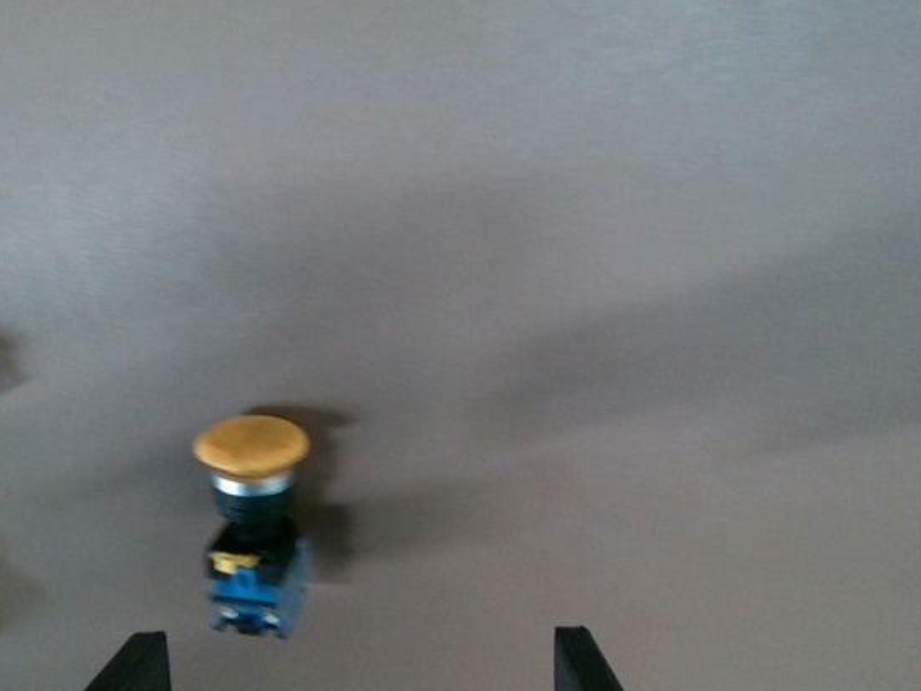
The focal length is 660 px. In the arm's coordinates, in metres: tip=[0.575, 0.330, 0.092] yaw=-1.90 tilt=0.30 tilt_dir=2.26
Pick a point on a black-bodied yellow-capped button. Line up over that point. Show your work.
Black-bodied yellow-capped button: at (256, 446)
Spot straight below the gripper: (413, 468)
Error right in the picture ~ -0.052 m
Error up in the picture ~ 0.017 m
Picture right, in the arm's axes = (cos(yaw), sin(yaw)) = (cos(-1.90), sin(-1.90)) = (-0.323, -0.946)
Picture up, in the arm's axes = (-sin(yaw), cos(yaw)) = (0.946, -0.323)
Move = error right * picture right + error up * picture up = -0.052 * (-0.323, -0.946) + 0.017 * (0.946, -0.323) = (0.033, 0.044) m
Goal = tip + move = (0.575, 0.330) + (0.033, 0.044) = (0.608, 0.374) m
Distance to move = sqrt(0.033**2 + 0.044**2) = 0.055 m
Lined up before moving (within 0.02 m)? 0.055 >= 0.02, so no
